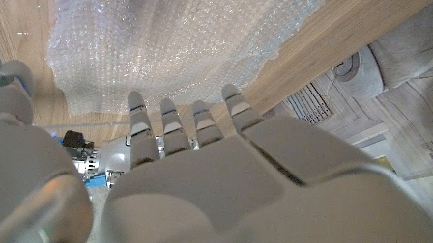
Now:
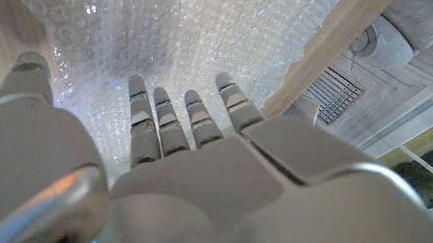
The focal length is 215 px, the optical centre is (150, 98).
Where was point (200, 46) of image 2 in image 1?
[176, 3]
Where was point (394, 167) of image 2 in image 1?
hidden
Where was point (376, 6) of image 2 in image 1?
[362, 33]
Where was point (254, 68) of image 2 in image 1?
[228, 48]
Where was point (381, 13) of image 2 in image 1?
[368, 44]
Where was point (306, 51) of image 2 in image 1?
[282, 52]
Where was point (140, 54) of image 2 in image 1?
out of view
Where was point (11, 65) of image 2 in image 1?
out of view
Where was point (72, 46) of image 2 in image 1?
out of view
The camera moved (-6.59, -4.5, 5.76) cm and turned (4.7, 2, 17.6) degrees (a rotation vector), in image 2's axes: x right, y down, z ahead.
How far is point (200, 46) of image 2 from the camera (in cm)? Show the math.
Same point in image 1: (176, 3)
Lens distortion: small, but non-square pixels can throw off triangulation
Depth by eye: about 24.7 cm
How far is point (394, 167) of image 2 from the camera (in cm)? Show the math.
Same point in image 1: hidden, so can't triangulate
Depth by eye: about 51.7 cm
